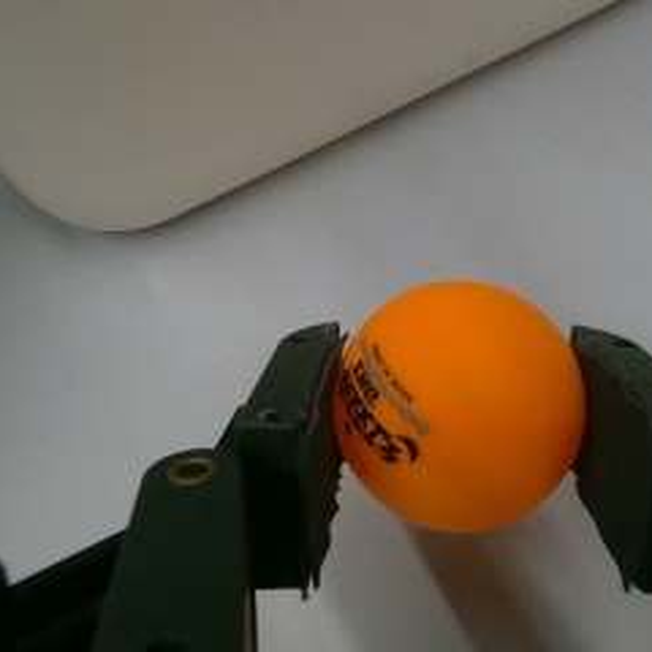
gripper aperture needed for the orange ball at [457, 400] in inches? 1.2 inches
